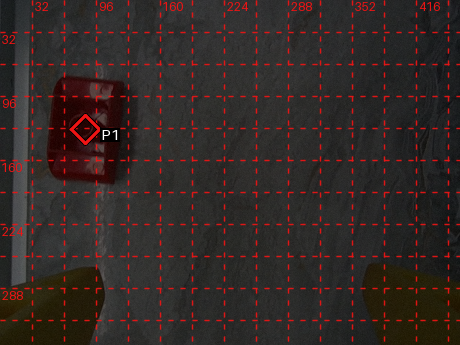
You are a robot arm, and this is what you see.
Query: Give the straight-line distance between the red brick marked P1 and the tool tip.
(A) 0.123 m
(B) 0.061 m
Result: A
